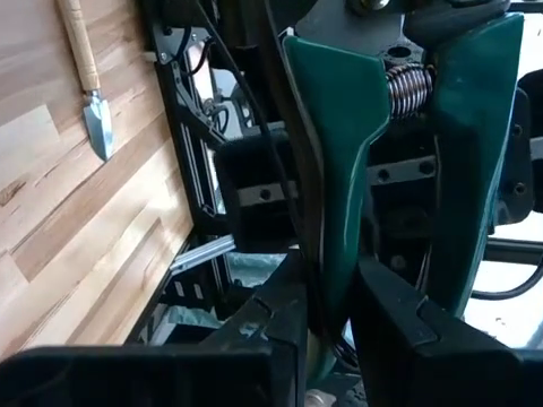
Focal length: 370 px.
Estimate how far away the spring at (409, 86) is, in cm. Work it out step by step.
True span ≈ 1.2 cm
Edges: (407, 64), (413, 111)
Span in the image = sqrt((413 - 407)^2 + (111 - 64)^2) = 47 px
Depth = focal length * true span / span in the image = 370 * 1.2 / 47 = 9.4 cm
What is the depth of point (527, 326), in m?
2.519
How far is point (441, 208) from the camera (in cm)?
10.3
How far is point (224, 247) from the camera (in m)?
0.661
